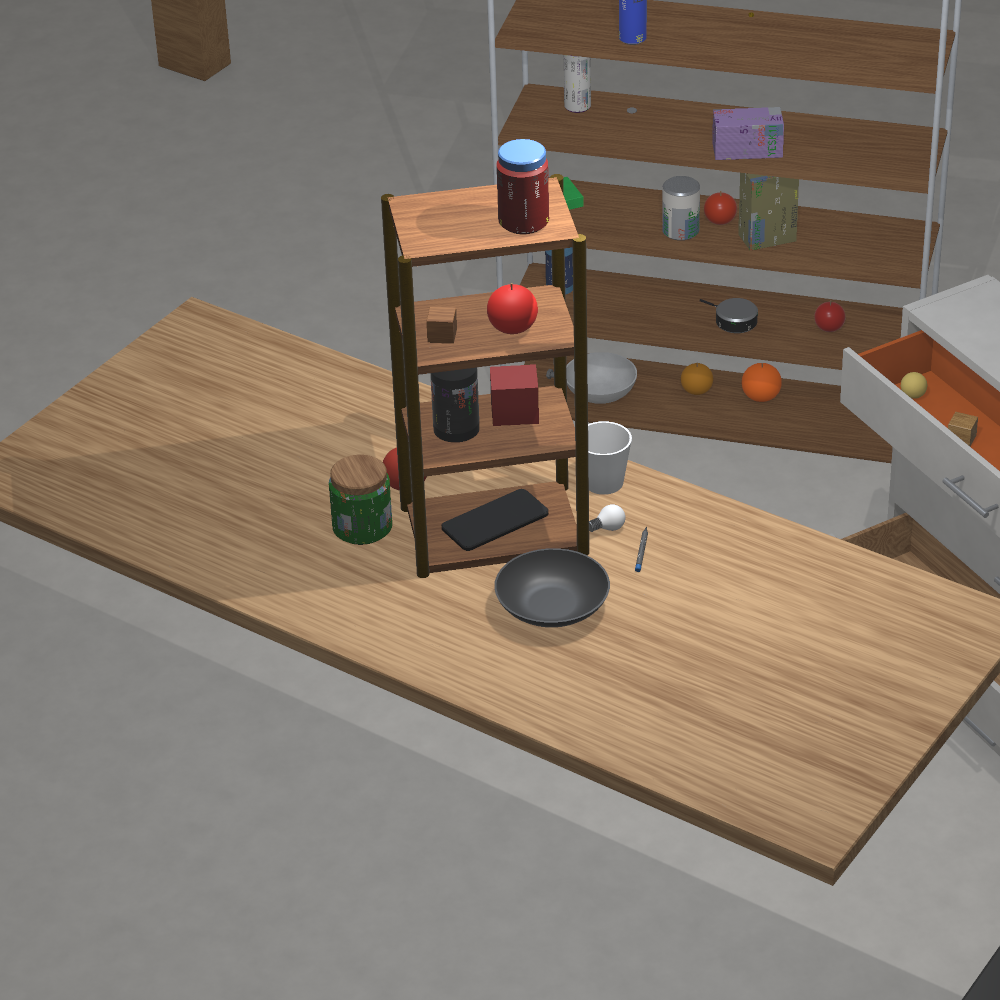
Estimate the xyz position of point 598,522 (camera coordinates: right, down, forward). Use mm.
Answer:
(142, 33, 4037)

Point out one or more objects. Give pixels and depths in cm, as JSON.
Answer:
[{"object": "cube", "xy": [441, 325], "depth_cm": 379.6}, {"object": "bottle", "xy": [455, 404], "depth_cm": 388.5}]

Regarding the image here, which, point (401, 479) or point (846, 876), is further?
point (846, 876)

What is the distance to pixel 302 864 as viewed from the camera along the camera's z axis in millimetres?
4835

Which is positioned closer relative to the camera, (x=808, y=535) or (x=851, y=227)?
(x=808, y=535)

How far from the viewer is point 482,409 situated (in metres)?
3.987

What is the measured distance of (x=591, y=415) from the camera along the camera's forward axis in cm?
583.4

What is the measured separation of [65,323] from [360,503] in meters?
2.335

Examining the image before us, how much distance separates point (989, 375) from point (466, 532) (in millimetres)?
1150

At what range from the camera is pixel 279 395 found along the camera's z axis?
435.0 centimetres

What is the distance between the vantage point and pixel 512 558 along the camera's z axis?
400.7 centimetres

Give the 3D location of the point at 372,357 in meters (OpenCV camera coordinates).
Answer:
(-0.276, -0.308, 6.033)

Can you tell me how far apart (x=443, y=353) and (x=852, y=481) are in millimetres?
2015

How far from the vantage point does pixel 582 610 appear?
391.4 cm

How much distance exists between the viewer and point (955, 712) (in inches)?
147.02

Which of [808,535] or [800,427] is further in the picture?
[800,427]

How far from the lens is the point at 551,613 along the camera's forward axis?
3.912 meters

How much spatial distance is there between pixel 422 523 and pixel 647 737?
1.536 feet
